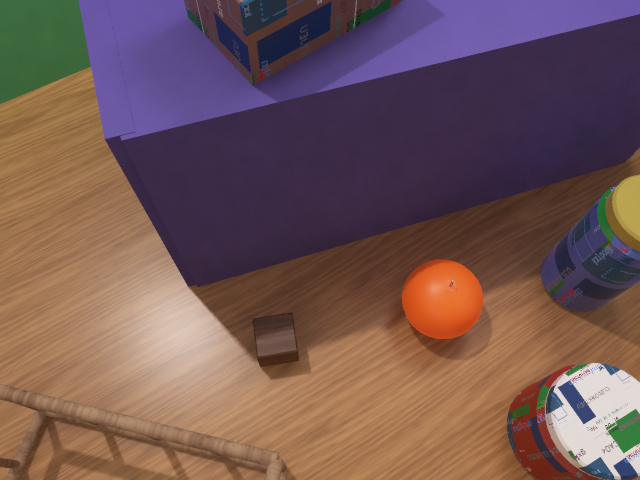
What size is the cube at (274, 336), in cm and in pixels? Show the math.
True size ~ 4.2 cm
Edges: (271, 316), (278, 363)
Size in pixels = sqrt((278 - 271)**2 + (363 - 316)**2) = 48 px
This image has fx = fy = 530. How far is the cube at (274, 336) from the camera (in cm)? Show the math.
Depth = focal length * true size / size in pixels = 530 * 4.2 / 48 = 46.4 cm
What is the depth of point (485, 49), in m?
0.350
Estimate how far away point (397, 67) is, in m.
0.341
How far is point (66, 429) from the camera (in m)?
0.466
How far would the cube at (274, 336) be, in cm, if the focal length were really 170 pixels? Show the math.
Depth = focal length * true size / size in pixels = 170 * 4.2 / 48 = 14.9 cm
